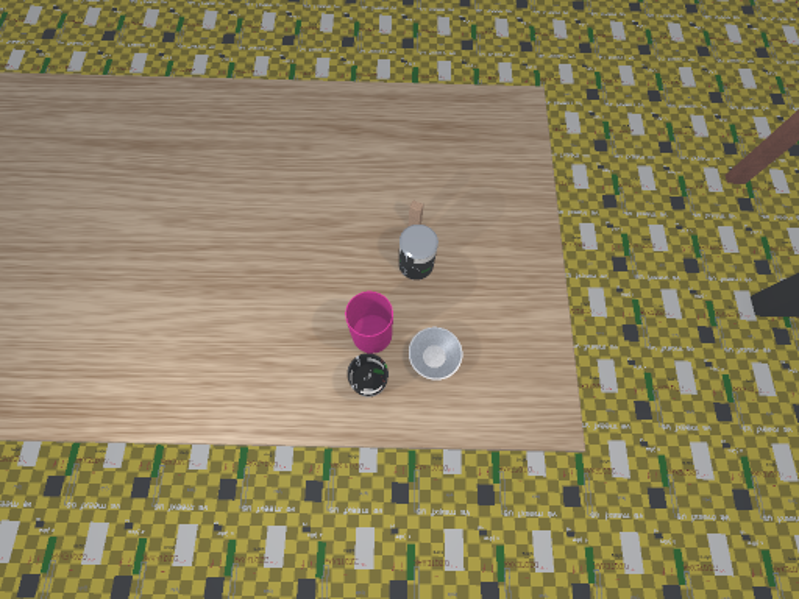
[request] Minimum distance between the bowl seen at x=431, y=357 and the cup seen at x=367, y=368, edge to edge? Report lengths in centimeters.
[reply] 5cm
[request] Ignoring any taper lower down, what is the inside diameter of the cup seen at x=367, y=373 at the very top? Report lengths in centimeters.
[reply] 7cm
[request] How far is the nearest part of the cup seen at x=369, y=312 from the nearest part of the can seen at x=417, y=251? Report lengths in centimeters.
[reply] 10cm
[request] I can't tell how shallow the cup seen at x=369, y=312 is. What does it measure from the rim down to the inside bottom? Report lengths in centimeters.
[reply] 12cm
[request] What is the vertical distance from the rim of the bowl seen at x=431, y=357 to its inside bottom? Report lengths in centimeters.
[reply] 3cm
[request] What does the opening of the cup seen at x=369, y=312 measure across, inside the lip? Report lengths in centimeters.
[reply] 8cm
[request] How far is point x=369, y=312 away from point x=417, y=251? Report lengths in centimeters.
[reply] 16cm
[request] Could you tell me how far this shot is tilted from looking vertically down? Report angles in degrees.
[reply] 20 deg
